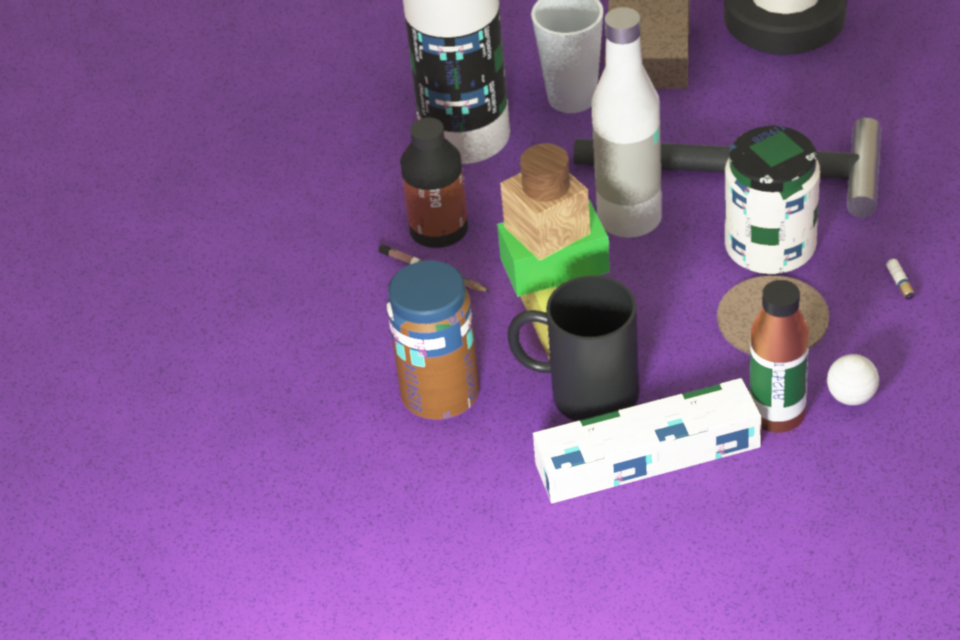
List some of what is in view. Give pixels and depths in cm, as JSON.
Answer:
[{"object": "jar", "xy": [771, 199], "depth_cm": 190.6}, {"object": "bottle", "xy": [779, 358], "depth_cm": 177.9}]

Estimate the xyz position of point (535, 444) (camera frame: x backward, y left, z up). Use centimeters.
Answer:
(-181.4, -4.6, -10.3)

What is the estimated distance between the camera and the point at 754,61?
218.7cm

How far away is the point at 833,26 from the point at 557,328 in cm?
56.3

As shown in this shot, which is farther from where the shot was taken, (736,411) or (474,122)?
(474,122)

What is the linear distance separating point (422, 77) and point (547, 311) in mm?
341

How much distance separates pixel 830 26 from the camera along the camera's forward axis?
2.178m

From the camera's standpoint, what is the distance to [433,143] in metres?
1.959

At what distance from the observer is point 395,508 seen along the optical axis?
181.8cm

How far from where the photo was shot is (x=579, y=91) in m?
2.131

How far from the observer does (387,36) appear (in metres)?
2.259

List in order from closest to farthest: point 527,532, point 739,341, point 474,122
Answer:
point 527,532 → point 739,341 → point 474,122

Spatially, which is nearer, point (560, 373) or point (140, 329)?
point (560, 373)

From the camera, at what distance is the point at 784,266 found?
1963mm

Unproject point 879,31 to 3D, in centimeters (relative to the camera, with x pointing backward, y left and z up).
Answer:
(-220.5, -40.2, 29.0)

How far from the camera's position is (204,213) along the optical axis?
209.0cm

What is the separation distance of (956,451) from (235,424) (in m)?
0.612

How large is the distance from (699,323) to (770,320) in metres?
0.180
